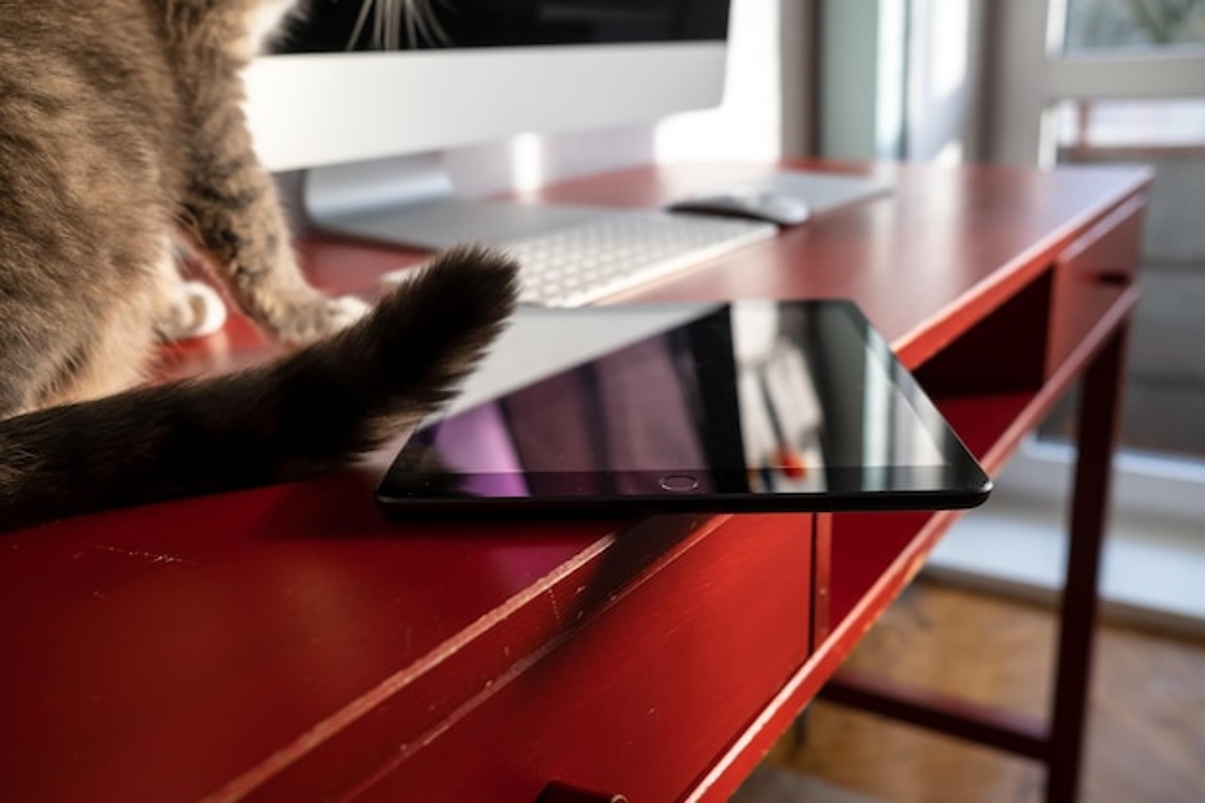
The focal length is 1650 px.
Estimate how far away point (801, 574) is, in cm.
68.7
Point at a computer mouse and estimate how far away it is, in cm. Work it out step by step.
Location: (747, 207)
Opposite edges: (668, 205), (809, 210)
Span in pixels = sqrt((809 - 668)^2 + (210 - 205)^2) = 141 px
Actual span: about 8.5 cm
Depth = focal length * actual span / span in pixels = 1650 * 8.5 / 141 = 99.5 cm
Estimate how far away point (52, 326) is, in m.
0.652
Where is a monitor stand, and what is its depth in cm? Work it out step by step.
Location: (424, 205)
Opposite edges: (305, 193), (613, 212)
Span in pixels = sqrt((613 - 305)^2 + (212 - 193)^2) = 309 px
Actual span: about 18.9 cm
Depth = focal length * actual span / span in pixels = 1650 * 18.9 / 309 = 100.9 cm
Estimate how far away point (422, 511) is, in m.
0.590
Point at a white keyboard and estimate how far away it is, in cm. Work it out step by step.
Location: (622, 253)
Opposite edges: (384, 280), (772, 226)
Span in pixels = sqrt((772 - 384)^2 + (280 - 226)^2) = 392 px
Actual span: about 21.0 cm
Depth = focal length * actual span / span in pixels = 1650 * 21.0 / 392 = 88.4 cm
